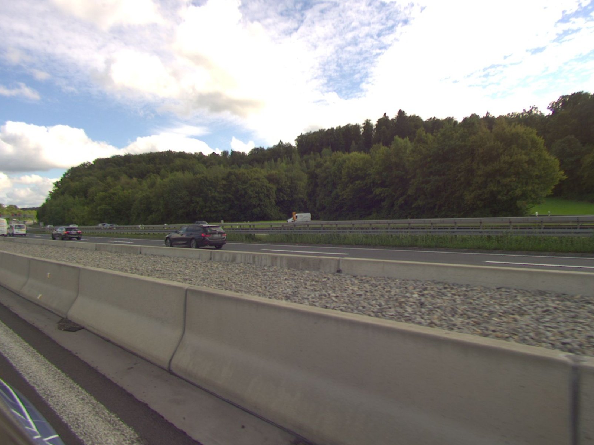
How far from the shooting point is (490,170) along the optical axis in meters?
36.2

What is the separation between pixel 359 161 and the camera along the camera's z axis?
59500 mm

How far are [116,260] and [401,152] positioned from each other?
4945cm

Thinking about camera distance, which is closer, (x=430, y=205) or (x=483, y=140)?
(x=483, y=140)

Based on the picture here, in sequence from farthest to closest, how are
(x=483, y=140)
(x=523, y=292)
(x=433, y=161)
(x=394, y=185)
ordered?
(x=394, y=185) → (x=433, y=161) → (x=483, y=140) → (x=523, y=292)

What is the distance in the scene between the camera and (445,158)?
4271 cm

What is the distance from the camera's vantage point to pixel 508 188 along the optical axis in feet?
117

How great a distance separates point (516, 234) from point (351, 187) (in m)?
40.4

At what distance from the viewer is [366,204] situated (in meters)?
58.8

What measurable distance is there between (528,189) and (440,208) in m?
12.3

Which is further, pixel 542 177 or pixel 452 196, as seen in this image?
pixel 452 196

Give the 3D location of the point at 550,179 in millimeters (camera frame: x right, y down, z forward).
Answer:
(25471, -4238, 36029)

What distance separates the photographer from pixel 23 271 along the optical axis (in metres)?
9.19

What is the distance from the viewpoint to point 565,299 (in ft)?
11.3

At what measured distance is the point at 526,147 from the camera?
3663cm

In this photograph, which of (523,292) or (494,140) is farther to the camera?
(494,140)

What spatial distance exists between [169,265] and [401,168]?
4852 cm

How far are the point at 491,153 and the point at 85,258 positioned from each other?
1479 inches

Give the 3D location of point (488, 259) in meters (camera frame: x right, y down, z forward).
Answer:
(7.43, 1.38, 14.04)

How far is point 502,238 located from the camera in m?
17.3

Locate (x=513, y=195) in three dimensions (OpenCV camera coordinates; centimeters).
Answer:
(2118, -256, 3518)

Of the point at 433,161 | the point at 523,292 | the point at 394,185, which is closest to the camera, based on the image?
the point at 523,292

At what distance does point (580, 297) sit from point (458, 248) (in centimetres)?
1576
